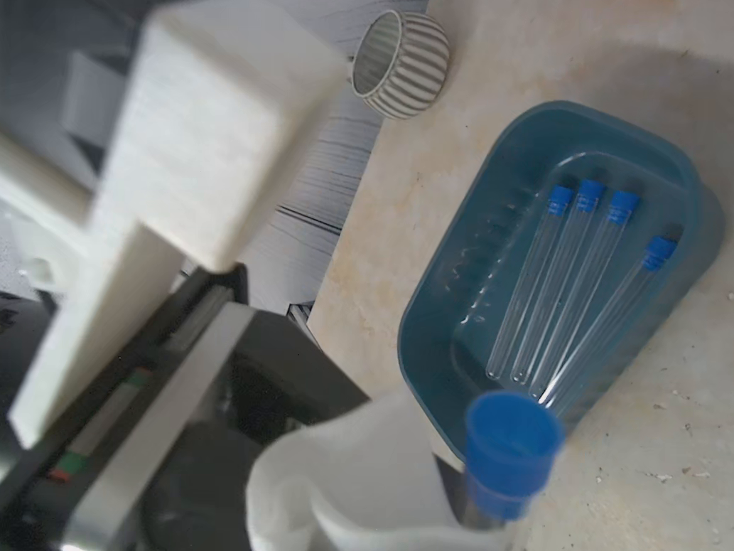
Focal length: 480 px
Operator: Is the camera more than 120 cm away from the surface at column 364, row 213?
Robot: No
